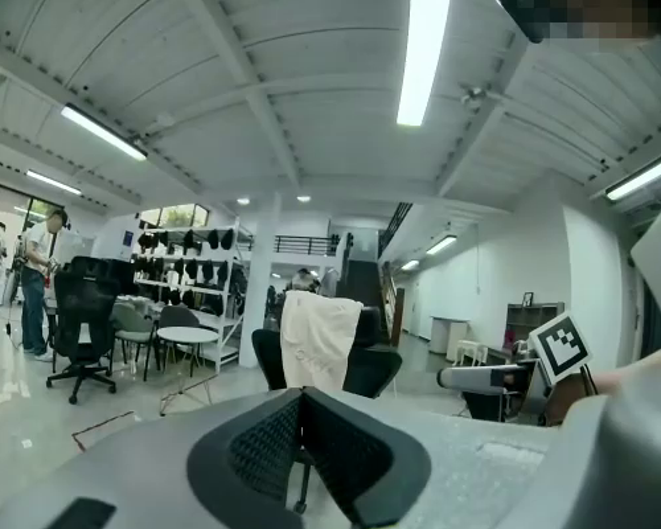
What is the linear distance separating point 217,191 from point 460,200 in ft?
12.718

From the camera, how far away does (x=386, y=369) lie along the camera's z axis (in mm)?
610

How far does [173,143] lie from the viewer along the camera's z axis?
80.81 inches

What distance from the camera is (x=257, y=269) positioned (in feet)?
8.915

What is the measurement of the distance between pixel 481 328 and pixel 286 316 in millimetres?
3927

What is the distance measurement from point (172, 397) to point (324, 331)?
1.925 meters

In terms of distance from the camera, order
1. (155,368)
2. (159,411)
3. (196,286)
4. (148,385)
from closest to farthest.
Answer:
1. (159,411)
2. (148,385)
3. (155,368)
4. (196,286)

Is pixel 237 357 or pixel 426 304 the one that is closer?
pixel 237 357

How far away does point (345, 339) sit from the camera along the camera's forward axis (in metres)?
0.462

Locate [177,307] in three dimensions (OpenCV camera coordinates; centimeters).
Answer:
(-159.4, 42.8, 170.5)

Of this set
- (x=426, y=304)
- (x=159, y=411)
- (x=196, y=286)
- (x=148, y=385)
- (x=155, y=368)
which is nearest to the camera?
(x=159, y=411)

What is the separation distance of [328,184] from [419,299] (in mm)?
3458

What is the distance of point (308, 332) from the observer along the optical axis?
1.481ft

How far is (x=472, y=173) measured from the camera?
2.369 m

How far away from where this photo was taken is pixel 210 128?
1.940m

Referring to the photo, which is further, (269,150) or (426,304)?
(426,304)

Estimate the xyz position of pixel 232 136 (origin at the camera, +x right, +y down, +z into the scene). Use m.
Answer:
(-1.165, -1.628, 2.116)

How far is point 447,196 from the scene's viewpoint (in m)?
2.712

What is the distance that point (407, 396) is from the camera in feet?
7.213

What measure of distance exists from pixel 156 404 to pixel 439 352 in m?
4.619

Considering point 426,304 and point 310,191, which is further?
point 426,304

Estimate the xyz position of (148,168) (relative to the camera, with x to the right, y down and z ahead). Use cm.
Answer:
(-294.7, -172.0, 241.4)

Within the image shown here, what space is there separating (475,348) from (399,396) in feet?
4.836
